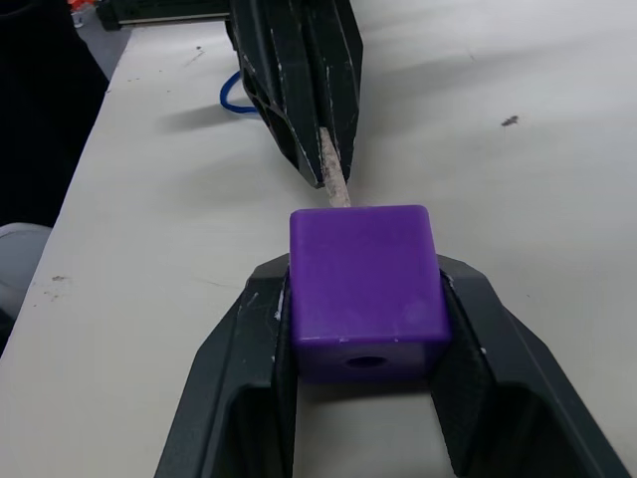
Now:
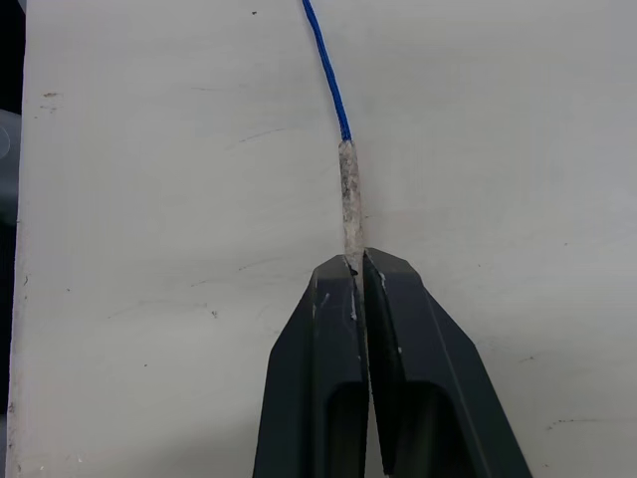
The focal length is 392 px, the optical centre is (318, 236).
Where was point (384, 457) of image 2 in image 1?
on the gripper
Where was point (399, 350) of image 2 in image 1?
on the gripper
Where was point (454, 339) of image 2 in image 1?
on the gripper
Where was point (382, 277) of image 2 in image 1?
on the gripper
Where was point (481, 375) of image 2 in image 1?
on the gripper
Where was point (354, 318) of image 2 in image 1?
on the gripper
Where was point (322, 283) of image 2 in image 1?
on the gripper
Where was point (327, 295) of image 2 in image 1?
on the gripper
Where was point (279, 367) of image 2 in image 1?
on the gripper
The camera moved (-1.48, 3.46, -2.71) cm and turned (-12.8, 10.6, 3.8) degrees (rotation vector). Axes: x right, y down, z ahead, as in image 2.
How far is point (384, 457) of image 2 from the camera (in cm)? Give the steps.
Same point in image 1: it moves with the camera, so can't triangulate
Depth by eye: about 7.5 cm
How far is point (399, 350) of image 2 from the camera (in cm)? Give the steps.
Same point in image 1: it moves with the camera, so can't triangulate
Depth by eye: about 6.2 cm
